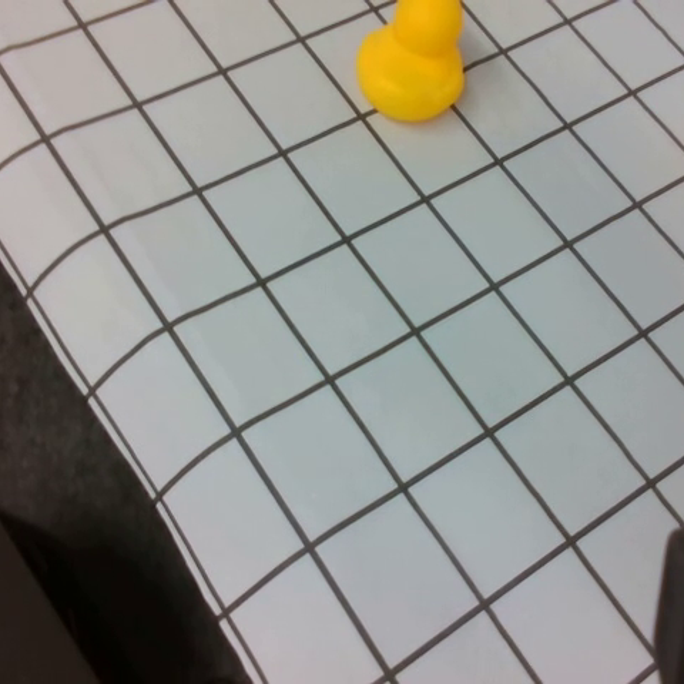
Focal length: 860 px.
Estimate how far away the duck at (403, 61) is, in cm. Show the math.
Real size ≈ 4.5 cm
Endpoints: (356, 61), (462, 61)
Size in pixels = 462 − 356 = 106 px
Distance = focal length × real size / size in pixels = 860 × 4.5 / 106 = 36.5 cm
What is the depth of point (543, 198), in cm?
36.8
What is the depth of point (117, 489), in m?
1.164
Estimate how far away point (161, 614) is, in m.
1.110
